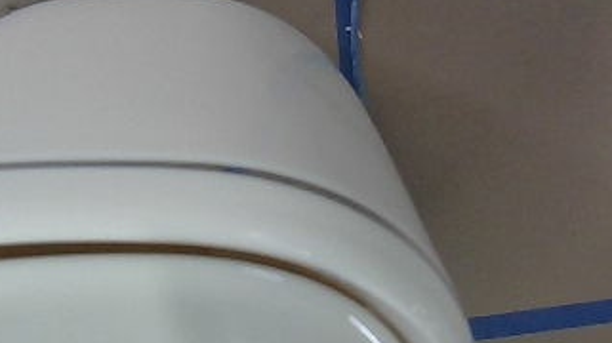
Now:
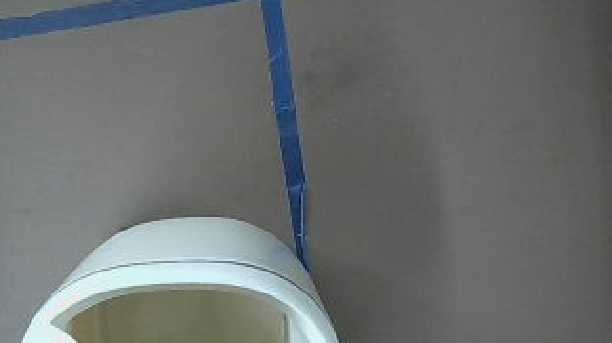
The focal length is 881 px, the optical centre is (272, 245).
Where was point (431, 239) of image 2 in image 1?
[594, 41]
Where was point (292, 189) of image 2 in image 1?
out of view
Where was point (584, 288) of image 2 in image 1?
out of view
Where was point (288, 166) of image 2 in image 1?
out of view
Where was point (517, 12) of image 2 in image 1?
out of view
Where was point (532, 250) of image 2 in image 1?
out of view
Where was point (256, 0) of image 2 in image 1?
out of view
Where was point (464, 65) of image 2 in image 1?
out of view
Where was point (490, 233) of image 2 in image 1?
out of view
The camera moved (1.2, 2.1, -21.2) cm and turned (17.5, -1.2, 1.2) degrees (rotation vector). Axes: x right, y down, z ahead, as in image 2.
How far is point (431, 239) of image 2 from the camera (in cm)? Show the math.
Same point in image 1: (594, 41)
Lens distortion: small
With the camera's turn undone = (594, 41) rotated by (-17.5, 1.2, -1.2) degrees = (606, 306)
Parallax in x = 606 − 431 = 175 px
Pixels from centre = 606 − 272 = 334 px
Depth = (focal length × move right − pixels from centre × move ahead) ÷ parallax = (881 × 1.2 − 334 × (-21.2)) ÷ 175 = (1057.2 − (-7080.8)) ÷ 175 = 8138 ÷ 175 = 46.5 cm
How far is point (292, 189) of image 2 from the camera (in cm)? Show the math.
Same point in image 1: out of view, so can't triangulate
Estimated depth ≈ 45.8 cm
